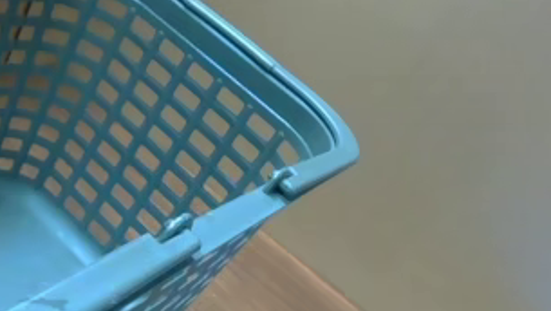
Q1. Ranking pixel (338, 140) and pixel (179, 109) by distance from the camera, which comes out farther?
A1. pixel (179, 109)

Q2. Ranking pixel (165, 76) and pixel (275, 243) by distance from the camera, which comes out farther?
A2. pixel (275, 243)

Q3. What's the z-distance of pixel (284, 109) from the camera (inches)?
A3. approximately 18.2 inches

Q4. Tell me if pixel (8, 136) is beyond 50 inches from the camera.
A4. no

